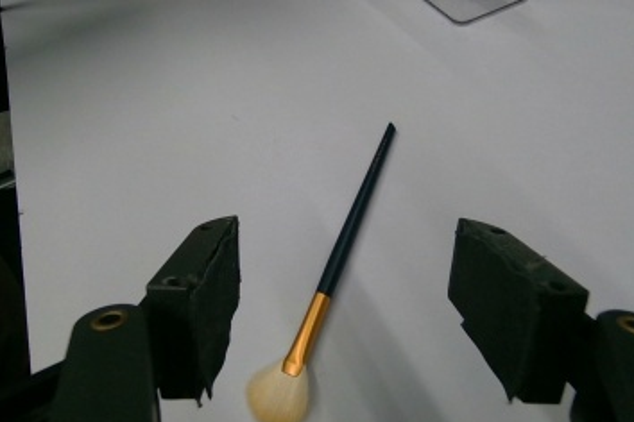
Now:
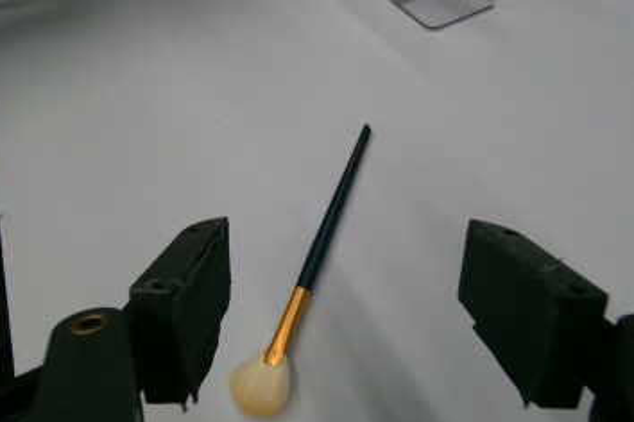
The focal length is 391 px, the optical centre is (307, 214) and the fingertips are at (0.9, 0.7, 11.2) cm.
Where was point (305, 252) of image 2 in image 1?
[326, 257]
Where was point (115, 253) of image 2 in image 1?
[131, 249]
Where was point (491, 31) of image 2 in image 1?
[523, 25]
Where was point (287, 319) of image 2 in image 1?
[306, 326]
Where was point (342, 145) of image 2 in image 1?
[366, 144]
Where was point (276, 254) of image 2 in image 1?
[295, 258]
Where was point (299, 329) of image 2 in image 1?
[319, 338]
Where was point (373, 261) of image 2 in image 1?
[397, 267]
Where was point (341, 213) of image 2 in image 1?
[363, 215]
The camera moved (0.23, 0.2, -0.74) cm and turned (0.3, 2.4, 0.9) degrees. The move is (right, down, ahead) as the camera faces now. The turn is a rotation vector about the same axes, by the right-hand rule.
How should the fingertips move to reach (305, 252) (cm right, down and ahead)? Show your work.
Same point in image 1: (326, 257)
Lens distortion: small
Without the rotation = (326, 257) rotated by (-0.3, -2.4, -0.9) degrees = (310, 259)
Disparity in y = 259 - 252 = 7 px, too small to triangulate
Depth ≈ 19.4 cm
Right of the camera = (x - centre x) * depth / focal length = (305 - 307) * 19.4 / 391 = -0.1 cm
Down from the camera = (y - centre y) * depth / focal length = (252 - 214) * 19.4 / 391 = 1.9 cm
From the fingertips = (right, down, depth) - fingertips = (-0.1, 1.9, 19.4) - (0.9, 0.7, 11.2) = (-1.0, 1.2, 8.2) cm
Between the fingers? no
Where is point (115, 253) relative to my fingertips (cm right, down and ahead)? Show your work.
Same point in image 1: (131, 249)
Lens distortion: small
Without the rotation = (131, 249) rotated by (-0.3, -2.4, -0.9) degrees = (111, 255)
Disparity in x = 111 - 115 = -4 px, too small to triangulate
Depth ≈ 21.0 cm
Right of the camera = (x - centre x) * depth / focal length = (115 - 307) * 21.0 / 391 = -10.3 cm
Down from the camera = (y - centre y) * depth / focal length = (253 - 214) * 21.0 / 391 = 2.1 cm
From the fingertips = (right, down, depth) - fingertips = (-10.3, 2.1, 21.0) - (0.9, 0.7, 11.2) = (-11.2, 1.4, 9.8) cm
Between the fingers? no
